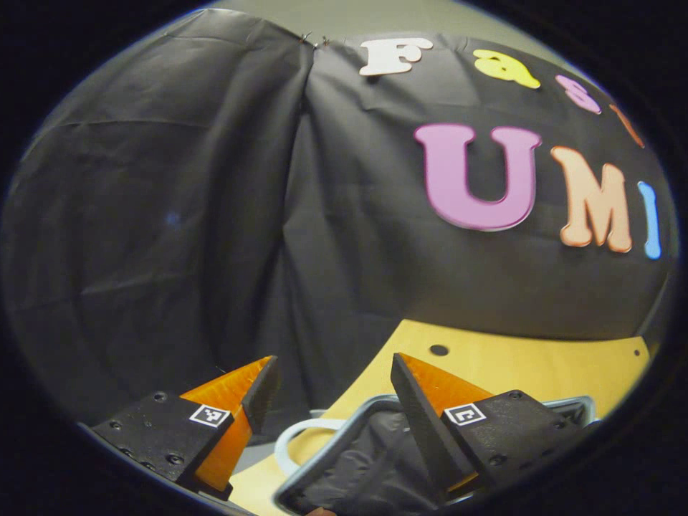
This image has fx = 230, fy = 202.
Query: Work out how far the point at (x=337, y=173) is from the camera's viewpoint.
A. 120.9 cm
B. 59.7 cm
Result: B
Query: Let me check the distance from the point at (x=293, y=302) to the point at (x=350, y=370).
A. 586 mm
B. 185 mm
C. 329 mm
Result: C
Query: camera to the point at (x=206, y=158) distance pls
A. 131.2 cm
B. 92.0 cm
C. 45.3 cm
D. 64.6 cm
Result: C
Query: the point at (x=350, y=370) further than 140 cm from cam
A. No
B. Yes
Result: A
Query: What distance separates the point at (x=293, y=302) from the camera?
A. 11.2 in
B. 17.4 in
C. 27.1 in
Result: C
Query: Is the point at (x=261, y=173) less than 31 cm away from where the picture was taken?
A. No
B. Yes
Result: A
